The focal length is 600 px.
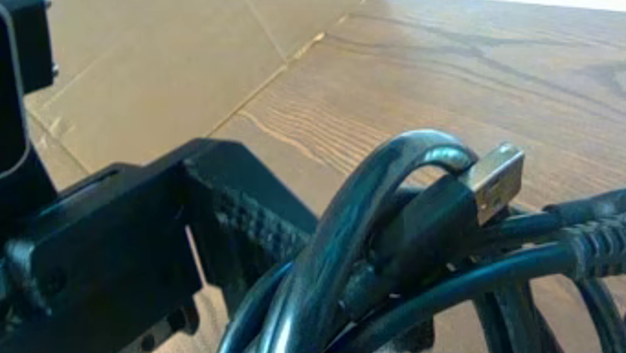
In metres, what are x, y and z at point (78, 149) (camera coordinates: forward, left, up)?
(0.935, 0.381, 0.043)

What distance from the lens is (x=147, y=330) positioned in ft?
0.573

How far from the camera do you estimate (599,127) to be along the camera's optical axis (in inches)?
24.76

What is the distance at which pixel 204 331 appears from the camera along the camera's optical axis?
0.690m

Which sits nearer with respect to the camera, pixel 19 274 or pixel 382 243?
pixel 382 243

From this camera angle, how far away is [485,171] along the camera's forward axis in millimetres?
115

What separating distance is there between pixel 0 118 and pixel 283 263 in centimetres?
7.0

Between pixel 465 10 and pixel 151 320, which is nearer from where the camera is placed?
pixel 151 320

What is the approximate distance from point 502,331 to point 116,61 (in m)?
0.898

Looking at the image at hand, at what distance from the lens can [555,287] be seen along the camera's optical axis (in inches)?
20.59

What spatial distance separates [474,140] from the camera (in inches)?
27.78

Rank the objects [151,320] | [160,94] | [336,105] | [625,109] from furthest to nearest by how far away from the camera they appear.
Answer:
[160,94] > [336,105] > [625,109] > [151,320]

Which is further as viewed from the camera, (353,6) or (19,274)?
(353,6)

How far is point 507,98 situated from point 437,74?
0.129 metres

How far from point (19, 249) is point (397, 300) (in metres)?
0.091

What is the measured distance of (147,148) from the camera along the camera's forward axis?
99.5cm

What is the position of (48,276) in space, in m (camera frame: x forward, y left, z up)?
(0.140, 0.065, -0.025)

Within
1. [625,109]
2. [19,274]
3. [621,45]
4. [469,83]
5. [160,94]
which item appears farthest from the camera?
[160,94]

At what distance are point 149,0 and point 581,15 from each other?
1.980 ft

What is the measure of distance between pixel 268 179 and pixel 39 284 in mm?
64

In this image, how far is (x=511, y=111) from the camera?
711 millimetres

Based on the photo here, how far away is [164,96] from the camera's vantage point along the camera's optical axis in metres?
0.981

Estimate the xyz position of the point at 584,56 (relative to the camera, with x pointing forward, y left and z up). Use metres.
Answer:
(0.718, -0.306, 0.135)
